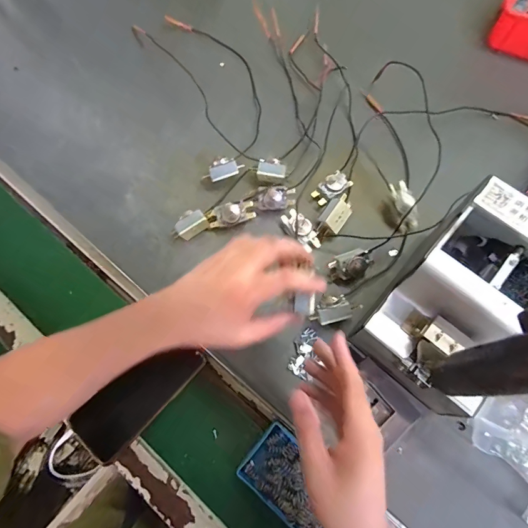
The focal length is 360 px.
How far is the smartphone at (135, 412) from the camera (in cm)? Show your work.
Edge pixels: (92, 455), (197, 350)
Real span across the line of sight ≈ 17.9 cm
Span in pixels = √((197 - 92)² + (455 - 350)²) = 148 px
Depth = focal length × real span / span in pixels = 360 × 17.9 / 148 = 43.5 cm
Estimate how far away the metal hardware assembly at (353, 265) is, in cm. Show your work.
Edge pixels: (329, 277), (372, 258)
Real span across the line of sight ≈ 5.8 cm
Span in pixels = √((372 - 329)² + (277 - 258)²) = 47 px
Depth = focal length × real span / span in pixels = 360 × 5.8 / 47 = 44.4 cm
